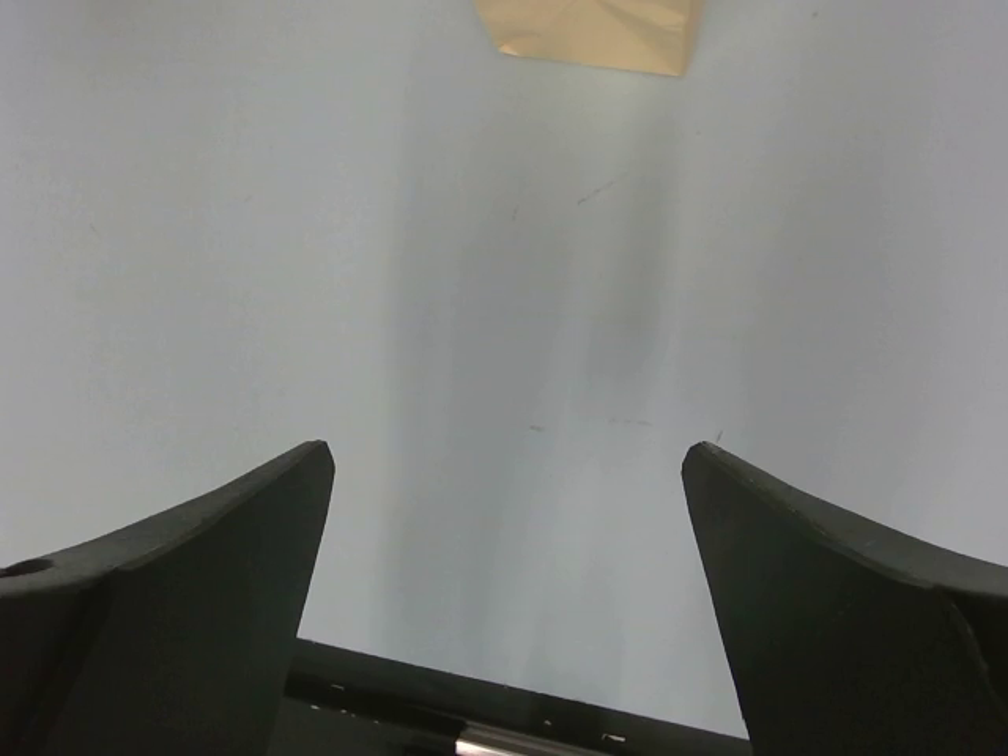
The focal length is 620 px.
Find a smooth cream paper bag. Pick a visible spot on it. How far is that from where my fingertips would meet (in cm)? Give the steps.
Where the fingertips would meet: pixel (505, 452), depth ~ 14.9 cm
Smooth cream paper bag: pixel (635, 35), depth ~ 30.5 cm
Forward = object depth - fingertip depth = 30.5 - 14.9 = 15.6 cm
Right of the fingertips ~ 6.3 cm
Down from the fingertips ~ -19.0 cm
Distance = sqrt(forward**2 + right**2 + down**2) = sqrt(15.6**2 + 6.3**2 + (-19.0)**2) = 25.4 cm
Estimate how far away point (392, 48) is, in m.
0.368
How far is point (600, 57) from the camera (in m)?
0.333
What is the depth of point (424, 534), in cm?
38.5
